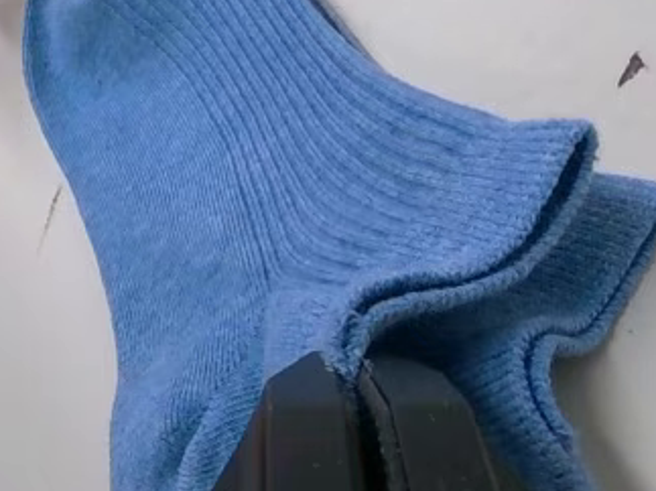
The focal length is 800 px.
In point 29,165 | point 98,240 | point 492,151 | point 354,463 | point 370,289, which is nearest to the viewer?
point 354,463

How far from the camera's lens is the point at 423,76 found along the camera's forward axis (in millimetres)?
162

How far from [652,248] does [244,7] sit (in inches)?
4.44

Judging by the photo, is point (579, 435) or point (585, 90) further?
point (585, 90)

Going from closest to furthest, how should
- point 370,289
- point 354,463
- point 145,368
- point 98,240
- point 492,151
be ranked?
point 354,463
point 370,289
point 492,151
point 145,368
point 98,240

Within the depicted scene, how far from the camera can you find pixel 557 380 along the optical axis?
11.3 centimetres

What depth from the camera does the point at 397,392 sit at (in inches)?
3.07

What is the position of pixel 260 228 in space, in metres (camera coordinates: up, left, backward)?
(0.003, 0.013, -0.155)

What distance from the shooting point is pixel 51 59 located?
232 millimetres

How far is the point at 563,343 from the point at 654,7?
2.70 inches

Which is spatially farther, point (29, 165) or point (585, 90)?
point (29, 165)

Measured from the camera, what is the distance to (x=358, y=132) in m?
0.151

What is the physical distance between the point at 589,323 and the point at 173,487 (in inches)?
2.83

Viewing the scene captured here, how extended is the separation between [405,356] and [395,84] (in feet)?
0.215

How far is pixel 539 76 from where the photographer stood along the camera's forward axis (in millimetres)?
147

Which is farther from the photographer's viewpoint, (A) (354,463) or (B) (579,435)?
(B) (579,435)

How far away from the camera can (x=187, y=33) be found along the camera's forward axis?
0.657 ft

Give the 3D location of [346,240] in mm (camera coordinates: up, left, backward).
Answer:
(1, -3, -137)

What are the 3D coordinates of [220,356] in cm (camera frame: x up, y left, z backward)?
(-2.0, 1.9, -14.0)

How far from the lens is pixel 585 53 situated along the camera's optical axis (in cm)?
14.5

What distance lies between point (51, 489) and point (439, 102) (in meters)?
0.113

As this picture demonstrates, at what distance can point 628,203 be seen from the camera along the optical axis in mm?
118
